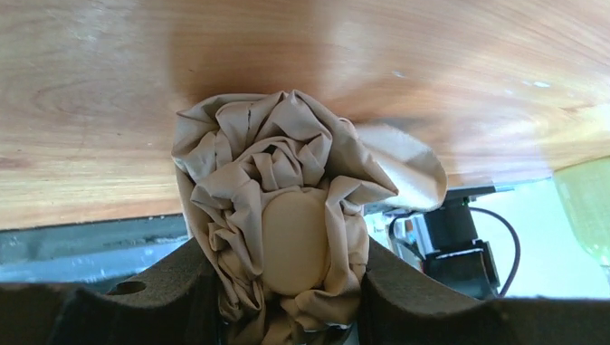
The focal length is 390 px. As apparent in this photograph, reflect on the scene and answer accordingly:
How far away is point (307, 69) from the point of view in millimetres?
103

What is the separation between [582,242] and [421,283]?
0.615m

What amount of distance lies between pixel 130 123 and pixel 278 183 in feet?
0.166

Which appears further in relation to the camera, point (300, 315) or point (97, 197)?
point (97, 197)

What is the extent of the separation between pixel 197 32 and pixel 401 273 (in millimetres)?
66

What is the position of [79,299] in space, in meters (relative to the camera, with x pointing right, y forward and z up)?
(-0.022, 0.036, -0.012)

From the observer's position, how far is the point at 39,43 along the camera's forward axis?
2.72 inches

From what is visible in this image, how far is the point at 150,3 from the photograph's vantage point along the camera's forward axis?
66 millimetres

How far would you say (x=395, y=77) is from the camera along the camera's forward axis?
12.1 cm

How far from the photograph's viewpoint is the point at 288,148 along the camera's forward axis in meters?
0.097

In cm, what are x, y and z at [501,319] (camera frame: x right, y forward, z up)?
(1.8, 3.6, -1.3)

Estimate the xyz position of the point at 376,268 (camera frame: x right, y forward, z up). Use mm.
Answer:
(16, 87, -21)

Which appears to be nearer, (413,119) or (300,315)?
(300,315)

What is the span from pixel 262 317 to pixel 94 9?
73mm

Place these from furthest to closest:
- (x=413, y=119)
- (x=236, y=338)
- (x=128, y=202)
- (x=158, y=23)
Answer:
1. (x=128, y=202)
2. (x=413, y=119)
3. (x=236, y=338)
4. (x=158, y=23)

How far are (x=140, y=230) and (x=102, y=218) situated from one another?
2.14 inches

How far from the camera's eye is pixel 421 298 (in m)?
0.068

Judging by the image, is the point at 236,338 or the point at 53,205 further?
the point at 53,205

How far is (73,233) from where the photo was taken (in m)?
0.245

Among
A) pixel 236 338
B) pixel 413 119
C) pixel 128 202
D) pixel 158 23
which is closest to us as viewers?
pixel 158 23

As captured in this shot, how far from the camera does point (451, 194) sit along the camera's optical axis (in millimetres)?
539

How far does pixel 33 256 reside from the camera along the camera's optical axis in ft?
0.846

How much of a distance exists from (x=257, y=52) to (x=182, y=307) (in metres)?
0.057
